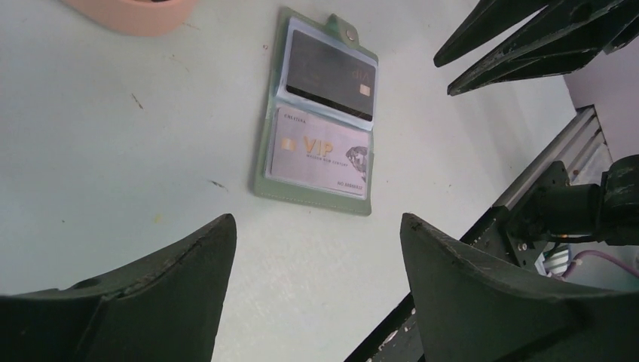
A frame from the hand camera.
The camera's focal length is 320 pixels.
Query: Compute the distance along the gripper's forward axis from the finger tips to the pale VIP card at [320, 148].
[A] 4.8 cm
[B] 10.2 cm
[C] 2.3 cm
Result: B
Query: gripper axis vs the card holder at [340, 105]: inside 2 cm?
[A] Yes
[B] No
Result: B
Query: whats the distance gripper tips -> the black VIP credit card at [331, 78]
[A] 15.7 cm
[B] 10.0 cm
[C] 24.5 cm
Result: A
